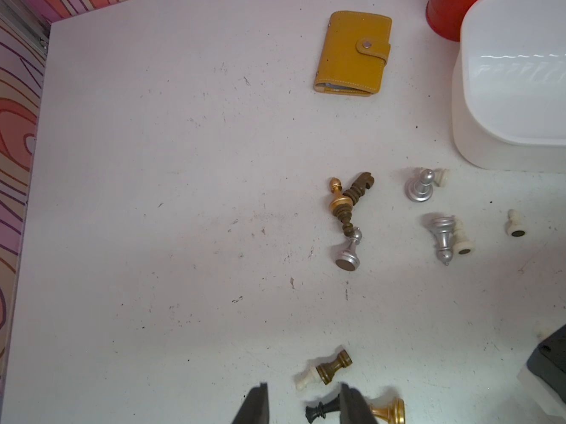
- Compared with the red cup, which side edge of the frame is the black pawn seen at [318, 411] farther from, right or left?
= right
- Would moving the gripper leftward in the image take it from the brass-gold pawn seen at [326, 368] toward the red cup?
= no
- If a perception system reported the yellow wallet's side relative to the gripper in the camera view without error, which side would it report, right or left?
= right
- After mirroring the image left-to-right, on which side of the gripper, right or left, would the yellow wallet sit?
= left
